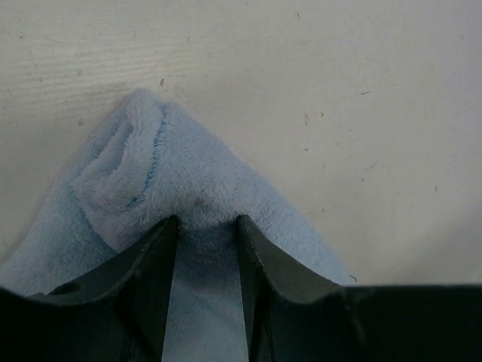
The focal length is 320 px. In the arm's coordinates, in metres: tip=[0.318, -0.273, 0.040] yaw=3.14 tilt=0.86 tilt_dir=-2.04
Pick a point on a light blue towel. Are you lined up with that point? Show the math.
Light blue towel: at (150, 166)
Spot straight below the gripper: (204, 218)
Offset right in the picture ≈ -0.023 m
Offset up in the picture ≈ 0.025 m
Picture right, in the arm's axes = (cos(yaw), sin(yaw)) = (cos(3.14), sin(3.14)) = (-1.000, 0.002)
Picture up, in the arm's axes = (-sin(yaw), cos(yaw)) = (-0.002, -1.000)
Move = offset right × picture right + offset up × picture up = -0.023 × (-1.000, 0.002) + 0.025 × (-0.002, -1.000) = (0.023, -0.025) m
Goal = tip + move = (0.318, -0.273) + (0.023, -0.025) = (0.341, -0.298) m
Distance to move = √(0.023² + (-0.025)²) = 0.034 m
Lined up (within 0.02 m)? 0.034 ≥ 0.02, so no
